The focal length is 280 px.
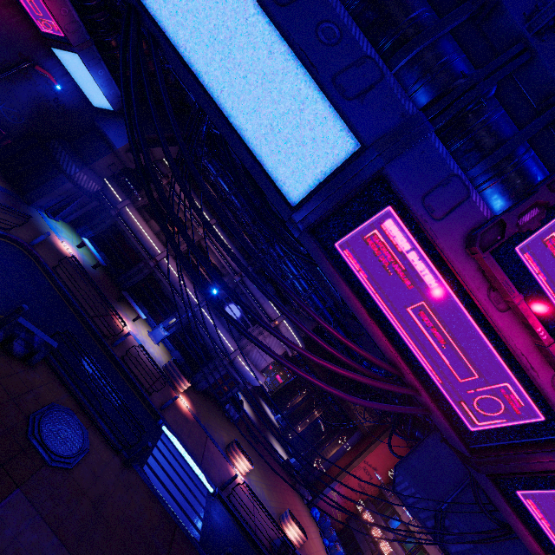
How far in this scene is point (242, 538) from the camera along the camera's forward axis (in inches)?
564

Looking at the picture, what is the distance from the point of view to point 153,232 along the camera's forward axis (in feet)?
75.2

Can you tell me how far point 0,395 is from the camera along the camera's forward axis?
307 inches

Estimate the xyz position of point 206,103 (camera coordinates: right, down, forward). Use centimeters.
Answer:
(-116, -286, 457)

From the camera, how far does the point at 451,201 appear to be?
148 inches

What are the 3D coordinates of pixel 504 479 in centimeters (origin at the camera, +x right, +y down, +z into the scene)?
(372, 330, 455)

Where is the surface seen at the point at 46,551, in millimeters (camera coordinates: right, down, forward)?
(-5280, 6251, 6340)

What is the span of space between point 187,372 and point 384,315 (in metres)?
21.5

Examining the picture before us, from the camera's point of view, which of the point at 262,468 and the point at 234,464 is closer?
the point at 234,464

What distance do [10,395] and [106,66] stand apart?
17.6 meters

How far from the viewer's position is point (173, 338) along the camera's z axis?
22.9m

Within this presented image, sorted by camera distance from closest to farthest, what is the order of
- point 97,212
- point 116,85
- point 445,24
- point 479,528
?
point 445,24 < point 479,528 < point 116,85 < point 97,212

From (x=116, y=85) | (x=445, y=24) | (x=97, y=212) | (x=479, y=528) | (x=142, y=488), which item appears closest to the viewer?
(x=445, y=24)

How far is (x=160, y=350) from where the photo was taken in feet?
69.2

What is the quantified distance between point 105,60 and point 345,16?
19289 mm

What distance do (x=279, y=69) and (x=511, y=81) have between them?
149 inches

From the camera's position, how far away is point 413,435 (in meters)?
17.6

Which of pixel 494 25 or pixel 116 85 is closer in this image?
pixel 494 25

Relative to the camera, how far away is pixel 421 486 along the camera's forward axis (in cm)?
1178

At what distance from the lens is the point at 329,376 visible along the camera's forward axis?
3162cm

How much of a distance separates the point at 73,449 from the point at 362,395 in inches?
809

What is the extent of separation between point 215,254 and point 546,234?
72.8ft

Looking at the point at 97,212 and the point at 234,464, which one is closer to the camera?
the point at 234,464
